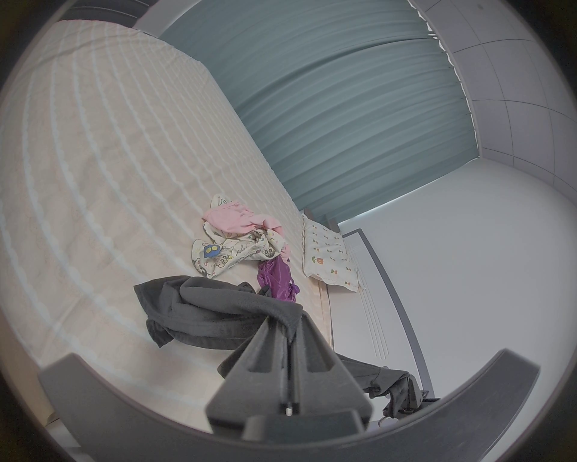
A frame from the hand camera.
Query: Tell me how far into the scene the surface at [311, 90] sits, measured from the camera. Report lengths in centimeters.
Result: ~113 cm
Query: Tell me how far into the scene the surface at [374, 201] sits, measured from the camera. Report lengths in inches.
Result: ~64 in
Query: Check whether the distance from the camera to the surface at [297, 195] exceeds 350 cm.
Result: no
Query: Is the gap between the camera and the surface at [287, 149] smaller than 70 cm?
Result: no
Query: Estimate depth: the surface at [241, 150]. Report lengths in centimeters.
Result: ~81 cm
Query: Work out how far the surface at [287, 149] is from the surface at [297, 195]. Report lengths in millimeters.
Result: ~509 mm
